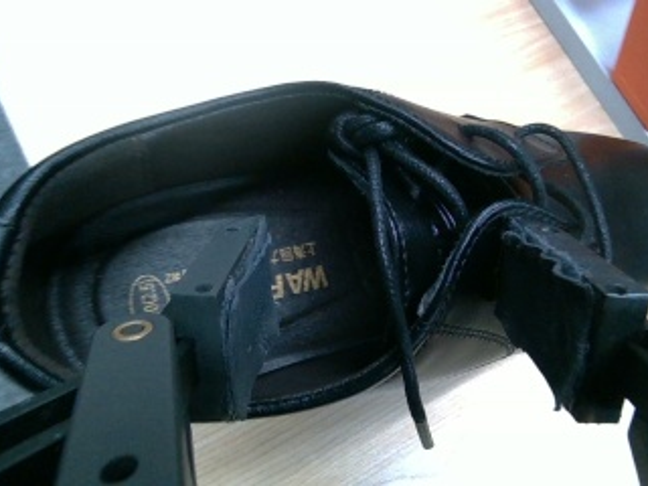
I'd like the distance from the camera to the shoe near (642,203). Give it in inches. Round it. Approximately 6 in.
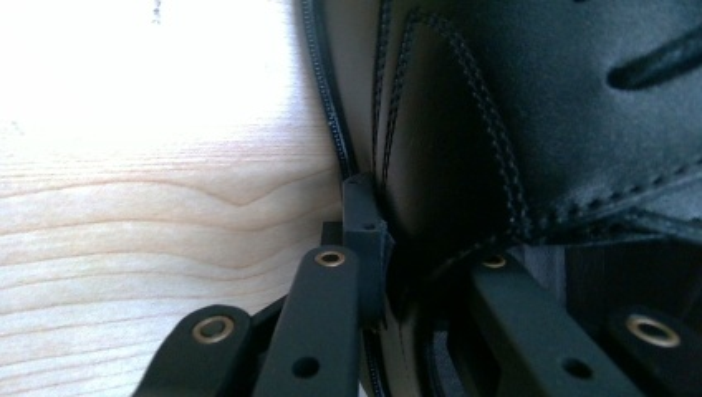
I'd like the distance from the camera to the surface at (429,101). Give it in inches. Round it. Approximately 3 in.
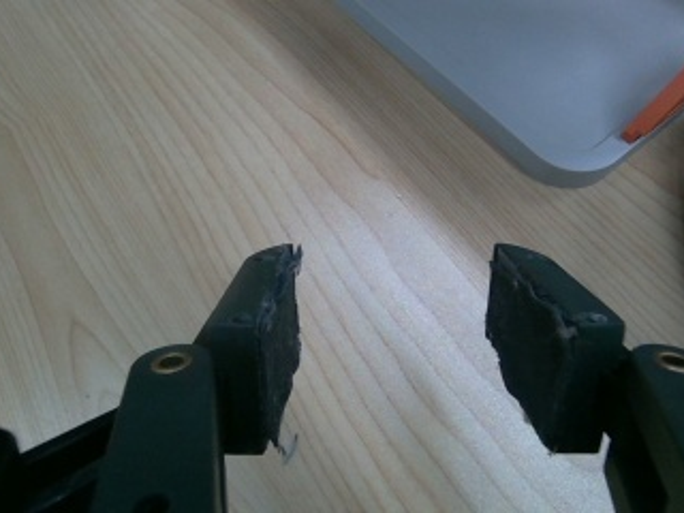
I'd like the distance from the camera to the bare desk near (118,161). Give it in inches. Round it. Approximately 8 in.
